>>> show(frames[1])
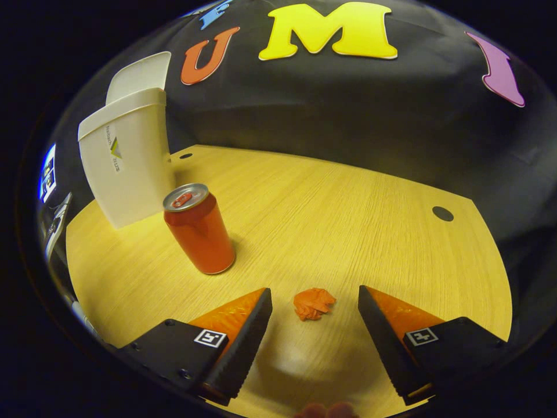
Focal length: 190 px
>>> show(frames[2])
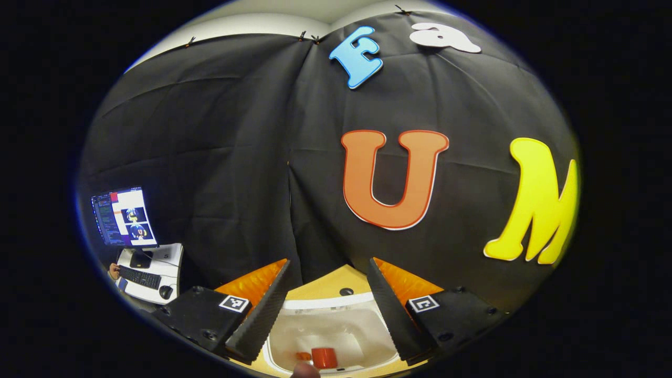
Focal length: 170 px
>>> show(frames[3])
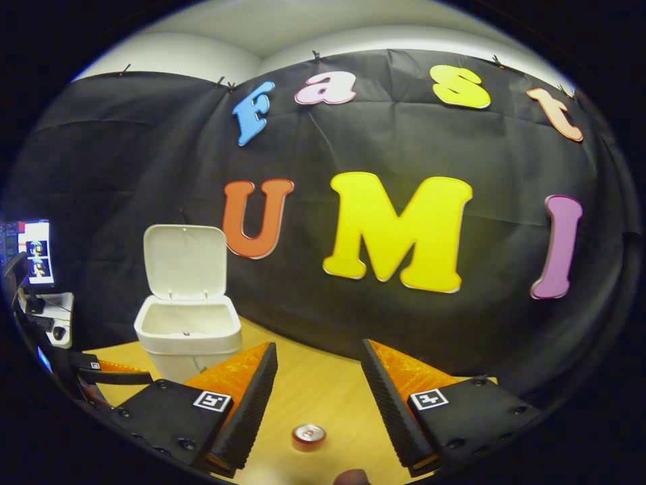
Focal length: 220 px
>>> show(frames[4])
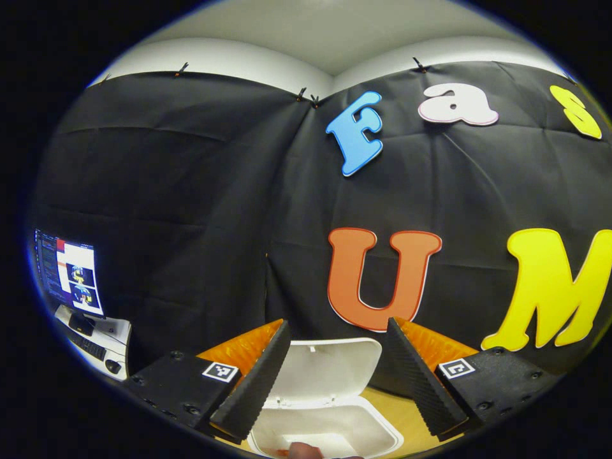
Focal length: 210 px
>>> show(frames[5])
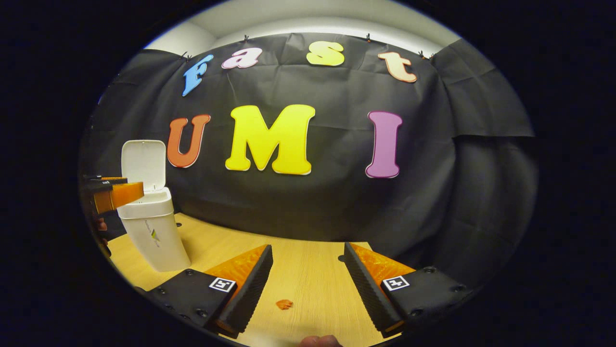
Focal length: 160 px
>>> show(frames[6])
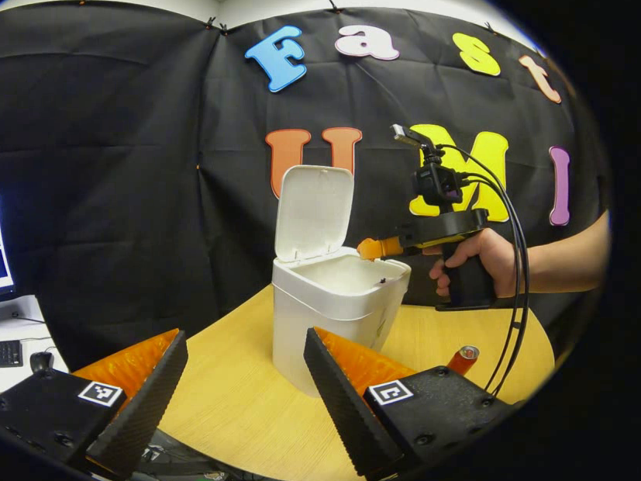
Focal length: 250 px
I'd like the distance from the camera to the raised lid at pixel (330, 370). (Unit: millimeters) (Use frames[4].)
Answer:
Around 200 mm
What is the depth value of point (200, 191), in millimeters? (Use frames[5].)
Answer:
Around 598 mm
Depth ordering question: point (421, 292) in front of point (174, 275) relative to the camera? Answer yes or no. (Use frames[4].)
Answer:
Yes
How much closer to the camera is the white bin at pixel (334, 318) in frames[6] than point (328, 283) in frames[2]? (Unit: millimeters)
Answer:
225 mm
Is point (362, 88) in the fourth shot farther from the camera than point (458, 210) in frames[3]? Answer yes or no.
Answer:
Yes
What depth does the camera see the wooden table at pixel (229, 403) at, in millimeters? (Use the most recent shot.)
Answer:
Around 342 mm
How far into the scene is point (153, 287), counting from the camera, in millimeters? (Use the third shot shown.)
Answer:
Around 390 mm
